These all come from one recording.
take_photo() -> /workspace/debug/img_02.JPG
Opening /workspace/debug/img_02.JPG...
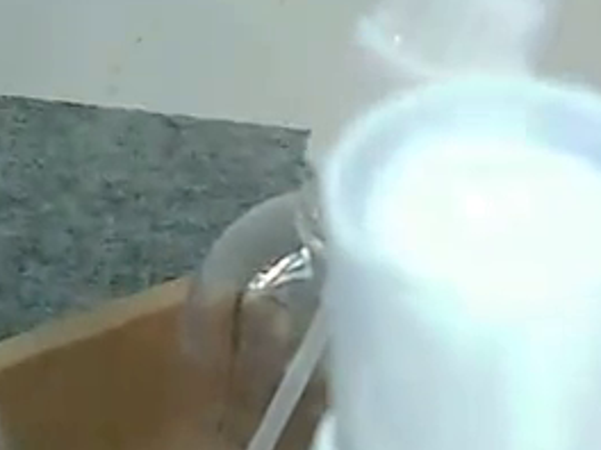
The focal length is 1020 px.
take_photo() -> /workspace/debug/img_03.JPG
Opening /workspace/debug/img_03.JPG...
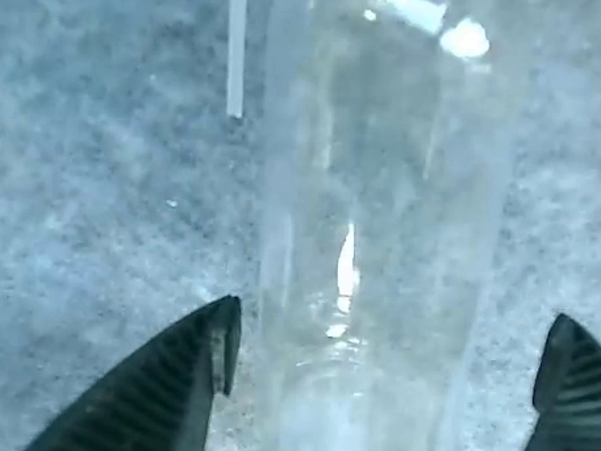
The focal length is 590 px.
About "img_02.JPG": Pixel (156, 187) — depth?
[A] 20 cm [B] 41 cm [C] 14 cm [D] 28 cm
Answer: D
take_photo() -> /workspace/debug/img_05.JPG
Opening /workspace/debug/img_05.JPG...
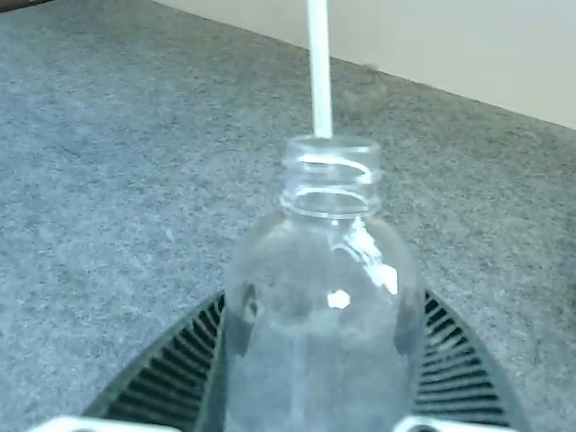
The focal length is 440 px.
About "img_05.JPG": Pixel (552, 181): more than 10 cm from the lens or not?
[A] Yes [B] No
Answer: A
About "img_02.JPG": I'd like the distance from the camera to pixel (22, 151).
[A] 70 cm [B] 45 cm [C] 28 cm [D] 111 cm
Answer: C
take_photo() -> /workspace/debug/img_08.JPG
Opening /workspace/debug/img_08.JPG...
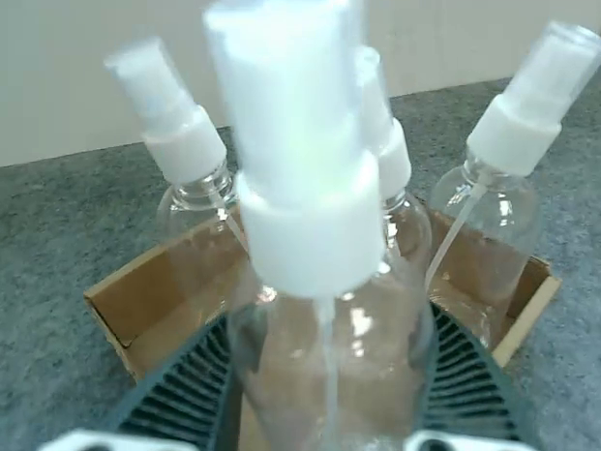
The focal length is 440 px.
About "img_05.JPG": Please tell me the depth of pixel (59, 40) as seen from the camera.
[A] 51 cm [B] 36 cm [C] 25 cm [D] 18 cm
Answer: A
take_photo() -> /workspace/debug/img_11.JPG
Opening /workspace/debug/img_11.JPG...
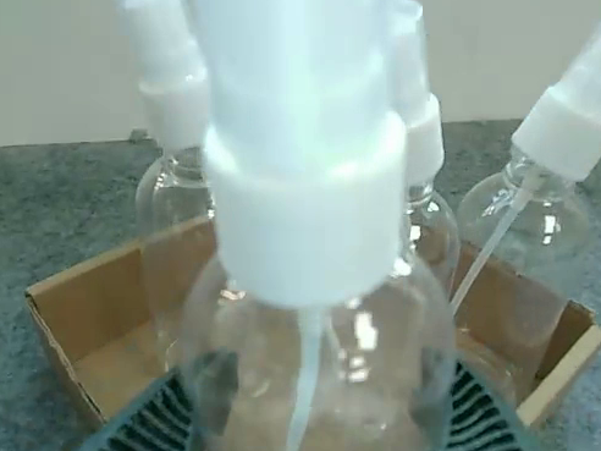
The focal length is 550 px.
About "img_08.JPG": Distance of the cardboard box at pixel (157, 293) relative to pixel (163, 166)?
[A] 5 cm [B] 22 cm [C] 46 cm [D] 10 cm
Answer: D
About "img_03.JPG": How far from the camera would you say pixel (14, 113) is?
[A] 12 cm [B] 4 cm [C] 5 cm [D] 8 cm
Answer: A
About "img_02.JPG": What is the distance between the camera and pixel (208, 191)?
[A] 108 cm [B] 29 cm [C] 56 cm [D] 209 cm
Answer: B
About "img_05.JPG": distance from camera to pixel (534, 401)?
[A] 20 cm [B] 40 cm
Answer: A
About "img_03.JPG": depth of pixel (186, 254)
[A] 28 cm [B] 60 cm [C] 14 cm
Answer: C
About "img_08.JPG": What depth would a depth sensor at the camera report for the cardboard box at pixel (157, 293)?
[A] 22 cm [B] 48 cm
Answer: A
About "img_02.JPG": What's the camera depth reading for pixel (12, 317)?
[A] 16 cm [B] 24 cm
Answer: B
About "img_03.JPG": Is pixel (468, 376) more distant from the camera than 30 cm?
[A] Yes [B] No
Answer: B
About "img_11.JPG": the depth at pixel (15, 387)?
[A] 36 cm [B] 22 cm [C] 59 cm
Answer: B
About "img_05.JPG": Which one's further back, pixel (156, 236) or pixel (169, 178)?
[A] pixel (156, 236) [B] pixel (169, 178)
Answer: B
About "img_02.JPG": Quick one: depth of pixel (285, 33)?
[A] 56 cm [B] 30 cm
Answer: B
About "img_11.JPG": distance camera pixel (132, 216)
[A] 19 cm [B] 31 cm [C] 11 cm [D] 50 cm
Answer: B
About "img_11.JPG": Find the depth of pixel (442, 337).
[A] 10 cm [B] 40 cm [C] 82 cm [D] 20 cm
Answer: A
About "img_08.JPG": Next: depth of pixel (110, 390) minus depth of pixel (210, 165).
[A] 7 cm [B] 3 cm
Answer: A
